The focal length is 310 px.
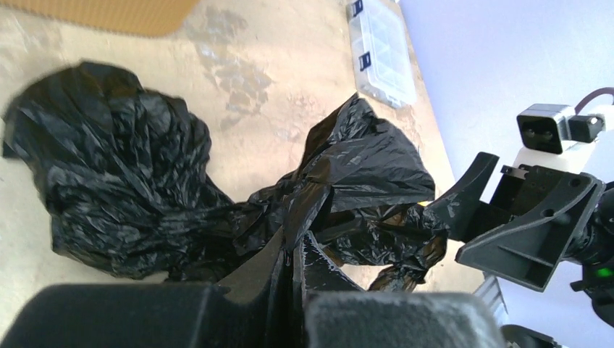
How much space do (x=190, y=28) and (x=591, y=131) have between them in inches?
16.55

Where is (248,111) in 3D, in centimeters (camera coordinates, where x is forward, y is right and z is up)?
(38.5, -7.8, 8.1)

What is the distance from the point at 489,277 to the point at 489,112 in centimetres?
38.0

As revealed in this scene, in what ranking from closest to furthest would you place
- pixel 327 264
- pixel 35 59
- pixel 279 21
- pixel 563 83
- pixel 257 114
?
pixel 327 264 → pixel 35 59 → pixel 257 114 → pixel 279 21 → pixel 563 83

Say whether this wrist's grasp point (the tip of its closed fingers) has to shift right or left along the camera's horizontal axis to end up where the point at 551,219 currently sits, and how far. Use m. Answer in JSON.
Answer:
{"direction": "right", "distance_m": 0.197}

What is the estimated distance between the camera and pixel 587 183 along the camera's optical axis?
0.786ft

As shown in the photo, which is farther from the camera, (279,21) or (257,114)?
(279,21)

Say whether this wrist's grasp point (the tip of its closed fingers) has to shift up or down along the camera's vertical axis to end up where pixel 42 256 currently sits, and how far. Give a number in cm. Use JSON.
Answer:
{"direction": "down", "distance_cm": 3.4}

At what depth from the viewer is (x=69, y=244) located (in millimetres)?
221

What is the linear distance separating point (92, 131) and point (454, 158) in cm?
73.4

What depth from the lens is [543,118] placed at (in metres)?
0.284

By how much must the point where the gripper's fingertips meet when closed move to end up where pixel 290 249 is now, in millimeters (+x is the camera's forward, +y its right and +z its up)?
(-32, 0, -3)

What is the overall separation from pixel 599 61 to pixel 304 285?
0.745 metres

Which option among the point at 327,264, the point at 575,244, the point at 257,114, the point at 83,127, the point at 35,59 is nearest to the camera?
the point at 327,264

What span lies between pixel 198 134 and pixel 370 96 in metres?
0.360

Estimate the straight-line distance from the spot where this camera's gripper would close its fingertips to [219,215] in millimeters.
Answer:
155

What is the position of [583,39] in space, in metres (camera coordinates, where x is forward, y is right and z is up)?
(0.568, 0.502, 0.253)

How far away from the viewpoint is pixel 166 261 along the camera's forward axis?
256 millimetres

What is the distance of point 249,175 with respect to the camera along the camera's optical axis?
362mm

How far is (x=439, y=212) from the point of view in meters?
0.315

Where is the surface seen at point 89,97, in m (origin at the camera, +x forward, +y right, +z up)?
(0.238, -0.172, 0.061)

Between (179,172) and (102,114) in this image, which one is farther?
(179,172)

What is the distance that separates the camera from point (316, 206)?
13.2cm

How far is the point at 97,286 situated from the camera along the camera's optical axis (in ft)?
0.111

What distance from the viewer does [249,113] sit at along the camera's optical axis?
0.385 metres

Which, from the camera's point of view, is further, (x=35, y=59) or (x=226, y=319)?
(x=35, y=59)

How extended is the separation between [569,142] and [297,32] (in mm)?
383
